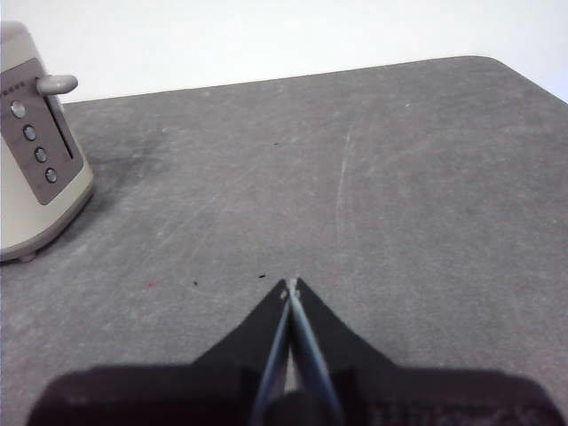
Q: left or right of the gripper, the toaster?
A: left
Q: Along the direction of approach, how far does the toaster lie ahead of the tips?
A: 0.238m
